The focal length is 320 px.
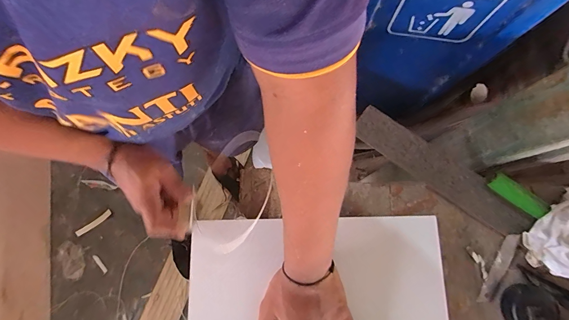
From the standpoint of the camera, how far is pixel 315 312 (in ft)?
1.201

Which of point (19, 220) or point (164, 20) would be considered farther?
point (19, 220)

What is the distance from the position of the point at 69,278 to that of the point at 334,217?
4.076ft

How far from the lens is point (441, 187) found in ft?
1.504

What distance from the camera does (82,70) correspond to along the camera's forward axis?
0.744 feet

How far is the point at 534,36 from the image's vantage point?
0.968 metres

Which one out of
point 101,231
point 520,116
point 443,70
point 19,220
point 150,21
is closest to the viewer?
point 150,21

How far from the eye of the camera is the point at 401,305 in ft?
1.321

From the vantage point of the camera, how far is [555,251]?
1.356ft

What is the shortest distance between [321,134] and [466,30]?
2.488ft

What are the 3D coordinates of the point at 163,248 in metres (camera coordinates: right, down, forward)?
(-0.442, 0.325, 1.177)

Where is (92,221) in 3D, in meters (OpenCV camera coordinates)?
(-0.744, 0.237, 1.246)

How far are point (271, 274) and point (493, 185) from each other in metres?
0.333

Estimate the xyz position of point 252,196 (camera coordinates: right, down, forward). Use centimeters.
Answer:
(-4.5, 5.2, 45.1)

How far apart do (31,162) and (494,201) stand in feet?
4.540

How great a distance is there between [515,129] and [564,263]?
0.179 metres

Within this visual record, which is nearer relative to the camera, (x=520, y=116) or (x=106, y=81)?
(x=106, y=81)

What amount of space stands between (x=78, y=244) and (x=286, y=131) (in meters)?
1.287

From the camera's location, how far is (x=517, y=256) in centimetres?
44.8

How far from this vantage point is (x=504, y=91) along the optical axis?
1.095 meters

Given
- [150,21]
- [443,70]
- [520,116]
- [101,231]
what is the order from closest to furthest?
[150,21] → [520,116] → [443,70] → [101,231]

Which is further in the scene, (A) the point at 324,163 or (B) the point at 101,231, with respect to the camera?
(B) the point at 101,231

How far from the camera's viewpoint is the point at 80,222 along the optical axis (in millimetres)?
1230
